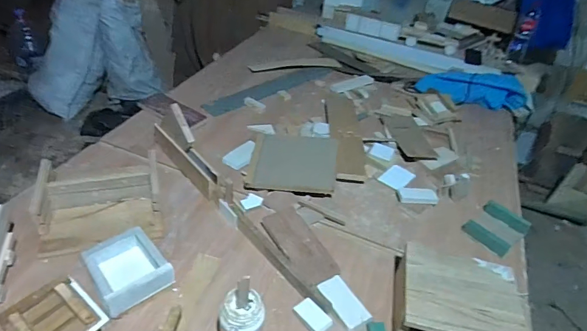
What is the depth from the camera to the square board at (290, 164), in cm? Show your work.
Opposite edges: (245, 169), (336, 175)
Real span across the view ≈ 26.4 cm
Apparent span = sqrt((336 - 245)^2 + (175 - 169)^2) = 91 px
Focal length ≈ 390 px
Depth = focal length * real span / apparent span = 390 * 26.4 / 91 = 113.1 cm
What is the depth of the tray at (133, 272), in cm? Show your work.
Opposite edges: (102, 302), (172, 265)
Real span across the view ≈ 16.3 cm
Apparent span = sqrt((172 - 102)^2 + (302 - 265)^2) = 79 px
Depth = focal length * real span / apparent span = 390 * 16.3 / 79 = 80.5 cm
